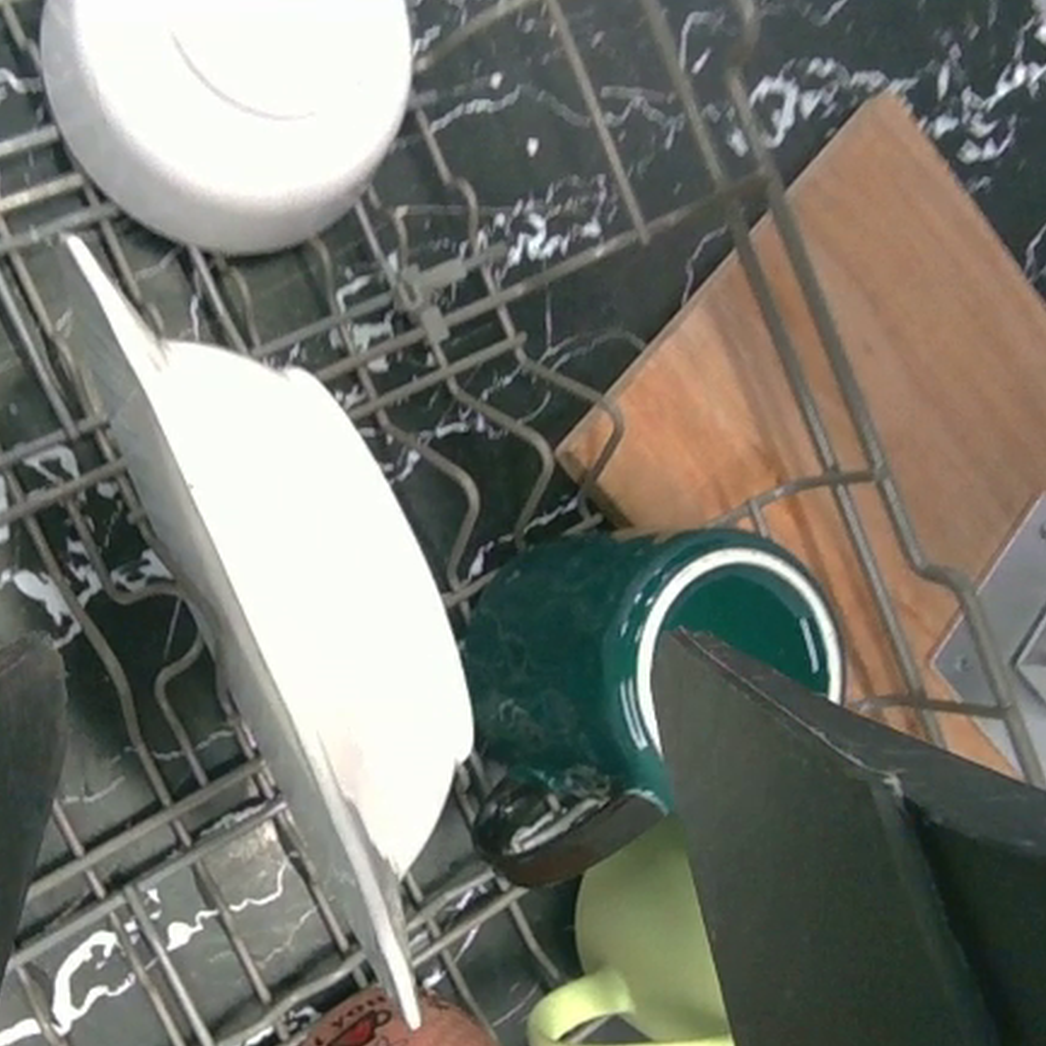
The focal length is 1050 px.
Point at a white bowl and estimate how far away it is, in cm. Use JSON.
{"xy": [221, 27], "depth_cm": 27.2}
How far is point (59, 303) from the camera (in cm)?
31.8
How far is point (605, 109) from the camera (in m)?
0.394
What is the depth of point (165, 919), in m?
0.319
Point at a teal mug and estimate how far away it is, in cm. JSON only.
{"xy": [576, 612], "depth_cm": 29.8}
